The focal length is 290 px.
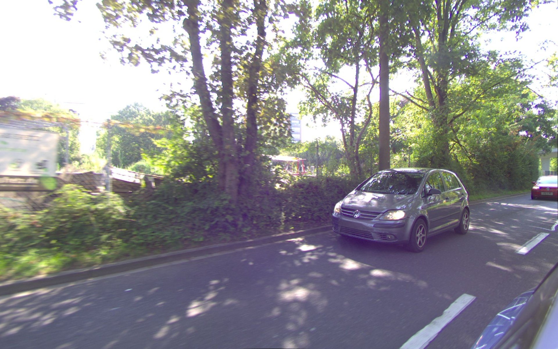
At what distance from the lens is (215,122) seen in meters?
6.27

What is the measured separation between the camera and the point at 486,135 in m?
20.3

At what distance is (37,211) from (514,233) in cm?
1011

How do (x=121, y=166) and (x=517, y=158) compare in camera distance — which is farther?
(x=517, y=158)

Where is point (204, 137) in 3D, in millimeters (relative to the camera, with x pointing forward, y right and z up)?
(5810, -1429, 653)

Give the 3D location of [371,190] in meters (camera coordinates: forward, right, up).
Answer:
(6.21, 2.08, -0.41)

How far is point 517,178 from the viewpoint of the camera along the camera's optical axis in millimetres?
22041

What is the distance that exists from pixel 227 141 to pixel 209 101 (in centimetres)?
106

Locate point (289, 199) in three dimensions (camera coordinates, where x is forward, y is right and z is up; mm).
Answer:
(7576, 384, -714)

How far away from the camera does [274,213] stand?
682 cm

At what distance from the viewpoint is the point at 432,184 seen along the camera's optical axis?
675cm

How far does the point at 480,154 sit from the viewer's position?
18.8 metres

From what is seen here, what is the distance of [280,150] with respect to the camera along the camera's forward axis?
835 centimetres

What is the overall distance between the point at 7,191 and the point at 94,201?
1.31 meters

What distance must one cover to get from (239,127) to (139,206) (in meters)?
2.46

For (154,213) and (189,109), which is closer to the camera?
(154,213)

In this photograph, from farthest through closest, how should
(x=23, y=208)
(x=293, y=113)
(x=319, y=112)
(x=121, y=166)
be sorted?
1. (x=319, y=112)
2. (x=293, y=113)
3. (x=121, y=166)
4. (x=23, y=208)

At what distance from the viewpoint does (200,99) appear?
18.7ft

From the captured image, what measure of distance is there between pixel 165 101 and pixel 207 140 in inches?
44.8

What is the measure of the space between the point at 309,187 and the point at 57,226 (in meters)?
5.90

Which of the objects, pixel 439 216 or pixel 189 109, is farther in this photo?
pixel 189 109

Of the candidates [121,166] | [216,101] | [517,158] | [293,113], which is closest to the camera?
[121,166]

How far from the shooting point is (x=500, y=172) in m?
20.5
